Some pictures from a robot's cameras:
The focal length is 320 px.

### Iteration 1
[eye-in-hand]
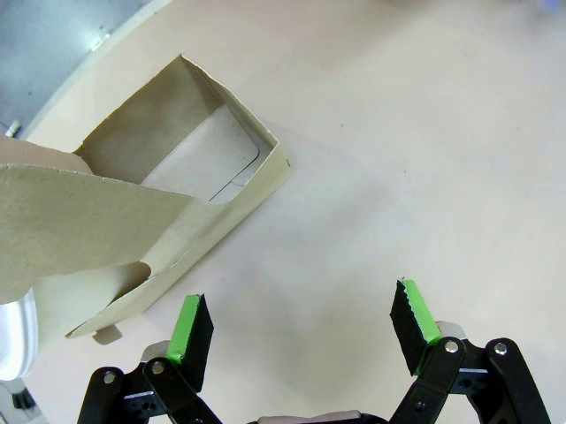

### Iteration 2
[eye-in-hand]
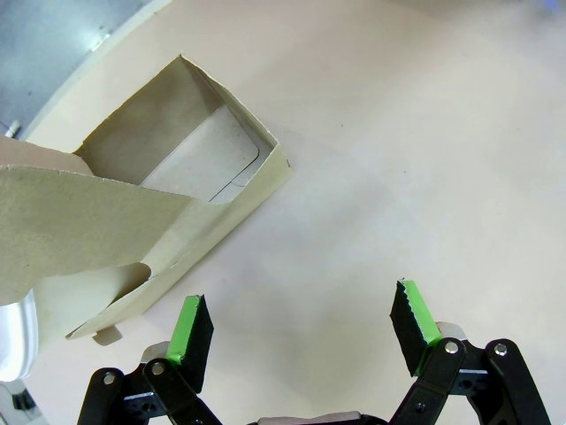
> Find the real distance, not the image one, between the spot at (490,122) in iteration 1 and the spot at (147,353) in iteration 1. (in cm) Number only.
27.9
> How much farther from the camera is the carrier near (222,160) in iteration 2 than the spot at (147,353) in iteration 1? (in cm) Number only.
15.2
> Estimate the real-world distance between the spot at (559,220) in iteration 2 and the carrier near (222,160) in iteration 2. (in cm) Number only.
29.5
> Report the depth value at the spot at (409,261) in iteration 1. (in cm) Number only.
22.4
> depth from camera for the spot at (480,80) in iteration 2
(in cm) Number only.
22.1
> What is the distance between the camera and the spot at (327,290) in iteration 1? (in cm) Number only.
23.1
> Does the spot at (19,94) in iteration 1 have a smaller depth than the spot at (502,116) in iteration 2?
Nope
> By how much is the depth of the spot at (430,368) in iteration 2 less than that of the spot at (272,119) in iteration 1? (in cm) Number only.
16.6
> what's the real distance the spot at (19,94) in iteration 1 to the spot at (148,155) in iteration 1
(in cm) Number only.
210.9
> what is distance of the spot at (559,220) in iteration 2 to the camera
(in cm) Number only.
20.4
